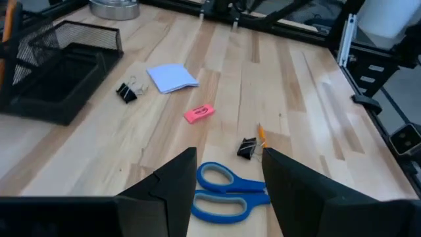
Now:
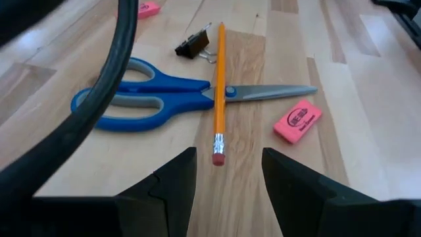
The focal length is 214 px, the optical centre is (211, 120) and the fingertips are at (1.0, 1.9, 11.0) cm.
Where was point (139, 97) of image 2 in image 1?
[230, 198]
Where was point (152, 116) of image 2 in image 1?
[243, 213]
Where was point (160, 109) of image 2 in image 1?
[245, 208]
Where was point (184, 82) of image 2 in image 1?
[252, 184]
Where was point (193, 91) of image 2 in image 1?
[260, 192]
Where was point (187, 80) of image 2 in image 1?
[253, 182]
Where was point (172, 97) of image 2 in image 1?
[248, 197]
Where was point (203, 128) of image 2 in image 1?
[270, 219]
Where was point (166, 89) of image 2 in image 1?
[243, 190]
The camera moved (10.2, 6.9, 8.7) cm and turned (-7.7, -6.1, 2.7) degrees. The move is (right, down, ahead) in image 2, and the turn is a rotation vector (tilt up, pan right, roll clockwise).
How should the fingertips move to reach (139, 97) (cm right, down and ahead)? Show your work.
In image 1: (230, 198)
Lens distortion: small
Without the rotation = (230, 198) rotated by (7.7, 6.1, -2.7) degrees = (255, 166)
Disparity in x = 255 − 139 = 116 px
Pixels from centre = 255 − 211 = 44 px
Depth = (focal length × move right − pixels from centre × move ahead) / disparity = (214 × 10.2 − 44 × 8.7) / 116 = (2182.8 − 382.8) / 116 = 1800 / 116 = 15.5 cm
Right of the camera = (x − centre x) × depth / focal length = (139 − 211) × 15.5 / 214 = -5.2 cm
Down from the camera = (y − centre y) × depth / focal length = (97 − 120) × 15.5 / 214 = -1.7 cm
From the fingertips = (right, down, depth) − fingertips = (-5.2, -1.7, 15.5) − (1.0, 1.9, 11.0) = (-6.2, -3.6, 4.5) cm
Between the fingers? no
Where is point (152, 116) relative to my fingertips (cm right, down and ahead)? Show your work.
In image 1: (243, 213)
Lens distortion: small
Without the rotation = (243, 213) rotated by (7.7, 6.1, -2.7) degrees = (268, 180)
Disparity in x = 268 − 152 = 116 px
Pixels from centre = 268 − 211 = 57 px
Depth = (focal length × move right − pixels from centre × move ahead) / disparity = (214 × 10.2 − 57 × 8.7) / 116 = (2182.8 − 495.9) / 116 = 1686.9 / 116 = 14.5 cm
Right of the camera = (x − centre x) × depth / focal length = (152 − 211) × 14.5 / 214 = -4.0 cm
Down from the camera = (y − centre y) × depth / focal length = (116 − 120) × 14.5 / 214 = -0.3 cm
From the fingertips = (right, down, depth) − fingertips = (-4.0, -0.3, 14.5) − (1.0, 1.9, 11.0) = (-5.0, -2.2, 3.5) cm
Between the fingers? no
